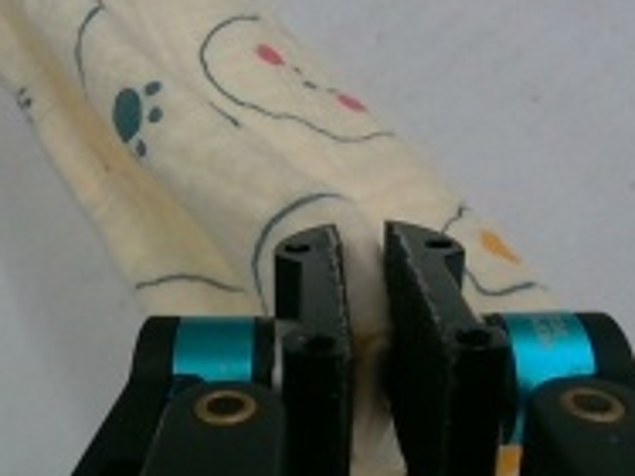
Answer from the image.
Prompt: For this photo, is the spot at 592,351 or the spot at 83,436 closer to the camera?
Options: the spot at 83,436 | the spot at 592,351
Response: the spot at 592,351

Prompt: quick check: the spot at 589,372 or the spot at 561,25 closer to cam?
Options: the spot at 589,372 | the spot at 561,25
Response: the spot at 589,372

Prompt: What's the z-distance of the spot at 629,474 from the camera?
Options: 129 millimeters | 59 millimeters
Response: 59 millimeters

